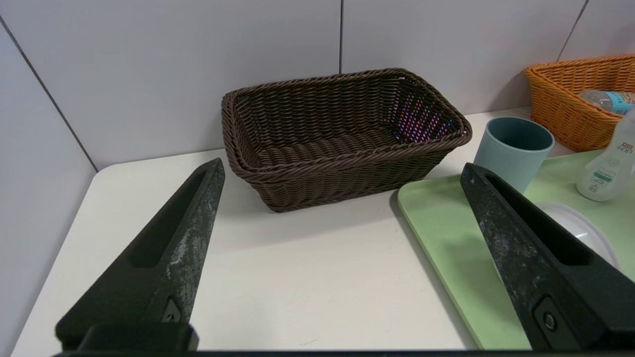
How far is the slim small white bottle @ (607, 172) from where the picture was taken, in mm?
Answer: Looks like 396 mm.
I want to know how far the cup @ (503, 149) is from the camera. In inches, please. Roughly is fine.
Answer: 14 in from the camera.
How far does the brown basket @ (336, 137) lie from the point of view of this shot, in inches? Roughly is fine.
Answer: Estimated at 21 in.
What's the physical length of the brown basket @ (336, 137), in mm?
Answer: About 293 mm, I think.
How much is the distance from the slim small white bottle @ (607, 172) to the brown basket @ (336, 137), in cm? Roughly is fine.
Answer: Just about 37 cm.
